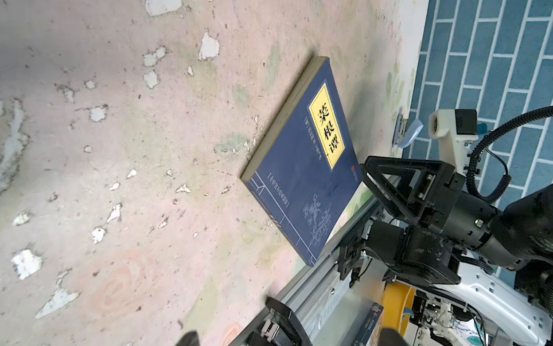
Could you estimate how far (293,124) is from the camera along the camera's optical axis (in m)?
0.253

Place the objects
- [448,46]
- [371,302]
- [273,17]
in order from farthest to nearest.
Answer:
[371,302]
[448,46]
[273,17]

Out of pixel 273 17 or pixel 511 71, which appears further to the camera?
pixel 511 71

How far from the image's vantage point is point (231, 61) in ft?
0.639

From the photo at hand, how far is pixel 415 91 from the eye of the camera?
0.720 meters

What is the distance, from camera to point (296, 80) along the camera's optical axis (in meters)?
0.263

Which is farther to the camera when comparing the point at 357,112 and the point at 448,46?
the point at 448,46

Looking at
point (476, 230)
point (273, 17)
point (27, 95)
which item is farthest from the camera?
point (476, 230)

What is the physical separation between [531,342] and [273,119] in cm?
41.5

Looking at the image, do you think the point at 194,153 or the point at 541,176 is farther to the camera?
the point at 541,176

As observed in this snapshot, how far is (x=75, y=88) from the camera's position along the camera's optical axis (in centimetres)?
12.8

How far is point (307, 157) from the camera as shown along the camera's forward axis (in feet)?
0.937

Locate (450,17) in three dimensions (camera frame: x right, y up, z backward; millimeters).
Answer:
(386, 319, -639)

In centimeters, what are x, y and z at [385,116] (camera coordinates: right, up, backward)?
(19.4, 9.2, -52.1)

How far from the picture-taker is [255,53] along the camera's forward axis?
21.2 centimetres

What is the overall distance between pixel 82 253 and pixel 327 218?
10.29 inches

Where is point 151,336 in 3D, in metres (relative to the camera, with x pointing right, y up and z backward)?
(-0.078, -0.096, -0.192)

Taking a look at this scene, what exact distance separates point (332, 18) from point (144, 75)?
0.209 metres

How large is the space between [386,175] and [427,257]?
0.119 metres

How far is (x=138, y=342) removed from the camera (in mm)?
185

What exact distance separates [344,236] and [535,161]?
48.4cm

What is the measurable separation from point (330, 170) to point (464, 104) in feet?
1.704

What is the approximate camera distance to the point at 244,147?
0.224m
